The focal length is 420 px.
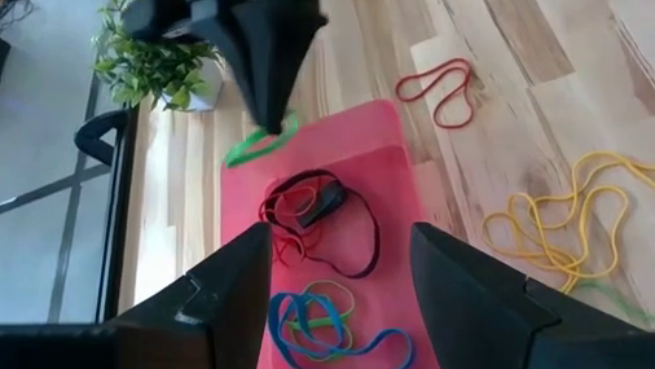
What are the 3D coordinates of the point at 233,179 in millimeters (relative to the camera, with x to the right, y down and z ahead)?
(-109, -6, 481)

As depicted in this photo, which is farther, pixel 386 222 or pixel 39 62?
pixel 39 62

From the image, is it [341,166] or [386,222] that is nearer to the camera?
[386,222]

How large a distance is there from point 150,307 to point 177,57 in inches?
18.79

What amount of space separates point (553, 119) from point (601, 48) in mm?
83

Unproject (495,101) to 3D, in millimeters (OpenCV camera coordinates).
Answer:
(162, -80, 409)

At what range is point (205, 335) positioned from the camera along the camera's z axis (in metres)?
0.057

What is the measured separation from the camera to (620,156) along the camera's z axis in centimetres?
34.6

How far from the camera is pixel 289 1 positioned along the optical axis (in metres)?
0.229

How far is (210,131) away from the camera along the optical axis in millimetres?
557

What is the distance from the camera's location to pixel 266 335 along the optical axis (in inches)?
16.04

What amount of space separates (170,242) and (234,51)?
1.115 feet

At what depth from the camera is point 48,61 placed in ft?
9.635

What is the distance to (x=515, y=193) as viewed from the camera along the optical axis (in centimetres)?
36.8

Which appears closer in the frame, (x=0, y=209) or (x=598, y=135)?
(x=598, y=135)

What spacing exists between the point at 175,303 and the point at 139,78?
0.478m

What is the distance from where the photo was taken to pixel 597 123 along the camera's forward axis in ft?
1.190
